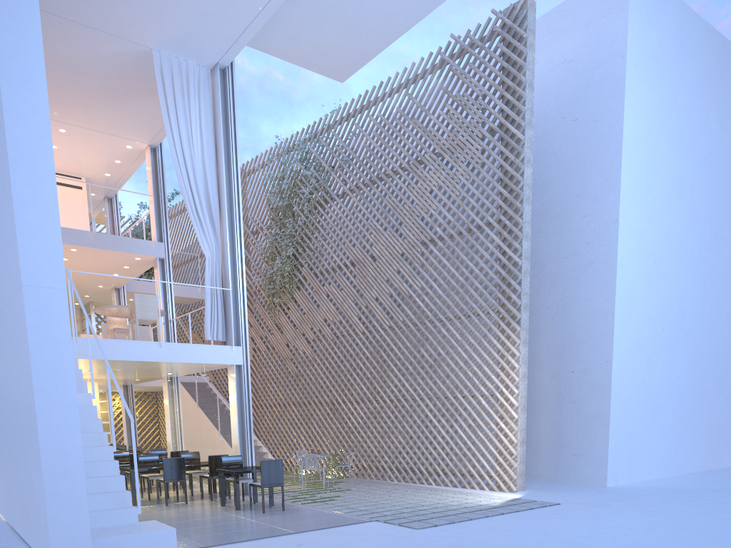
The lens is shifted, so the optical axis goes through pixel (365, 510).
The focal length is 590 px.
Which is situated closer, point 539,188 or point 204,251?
point 204,251

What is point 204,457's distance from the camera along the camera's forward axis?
8.57 meters

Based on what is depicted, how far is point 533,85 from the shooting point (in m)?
5.08

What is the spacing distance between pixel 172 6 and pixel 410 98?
7.87ft

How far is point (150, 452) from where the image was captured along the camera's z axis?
6.58m

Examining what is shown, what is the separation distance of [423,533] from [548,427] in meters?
3.17

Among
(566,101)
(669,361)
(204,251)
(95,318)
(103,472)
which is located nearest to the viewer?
(103,472)

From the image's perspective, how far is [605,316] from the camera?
5.64m

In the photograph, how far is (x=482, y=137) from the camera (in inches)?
208

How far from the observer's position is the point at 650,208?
5.73 metres

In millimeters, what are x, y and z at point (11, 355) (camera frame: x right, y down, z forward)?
(-1988, -866, 3295)

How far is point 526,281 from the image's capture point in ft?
17.4

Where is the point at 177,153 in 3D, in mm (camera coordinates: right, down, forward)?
(-1599, -3030, 4993)

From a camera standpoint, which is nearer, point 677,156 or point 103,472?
point 103,472

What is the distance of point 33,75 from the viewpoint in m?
2.68

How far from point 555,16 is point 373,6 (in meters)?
2.20

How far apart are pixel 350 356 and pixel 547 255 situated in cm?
238

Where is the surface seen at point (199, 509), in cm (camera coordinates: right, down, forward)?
(-138, -1, 487)

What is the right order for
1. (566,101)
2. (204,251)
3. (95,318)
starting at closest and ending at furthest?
(204,251), (566,101), (95,318)

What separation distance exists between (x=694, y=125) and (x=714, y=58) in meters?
0.80

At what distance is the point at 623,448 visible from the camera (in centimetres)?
593

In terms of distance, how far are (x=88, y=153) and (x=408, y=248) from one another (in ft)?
12.7
